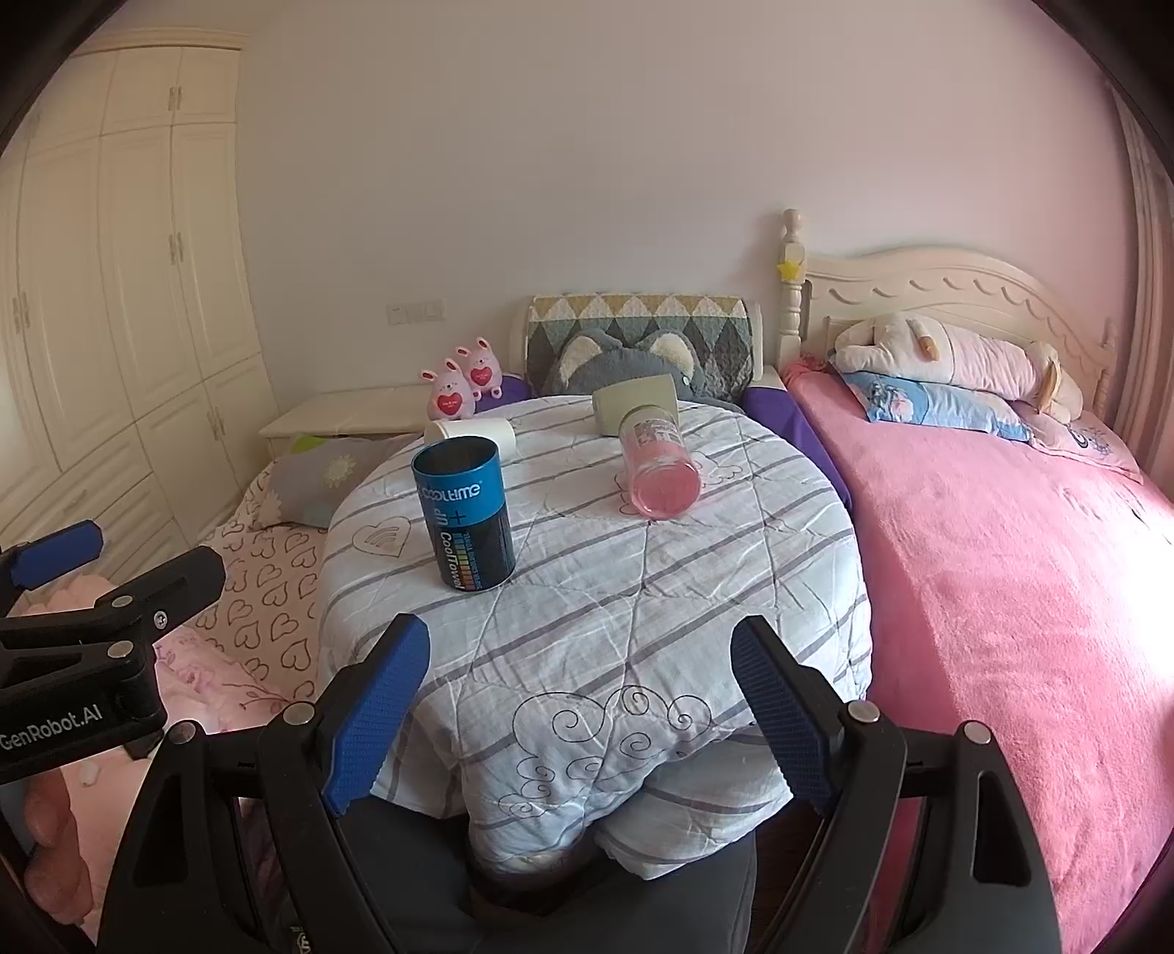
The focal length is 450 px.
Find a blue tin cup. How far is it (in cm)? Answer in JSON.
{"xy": [464, 514], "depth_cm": 31.3}
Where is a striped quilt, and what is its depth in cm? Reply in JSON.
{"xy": [624, 588], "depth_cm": 34.8}
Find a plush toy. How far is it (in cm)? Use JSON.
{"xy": [954, 353], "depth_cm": 93.5}
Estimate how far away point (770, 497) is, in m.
0.441
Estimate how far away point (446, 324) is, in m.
1.538
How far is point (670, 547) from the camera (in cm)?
38.5
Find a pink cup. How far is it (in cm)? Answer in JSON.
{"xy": [657, 468], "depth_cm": 39.8}
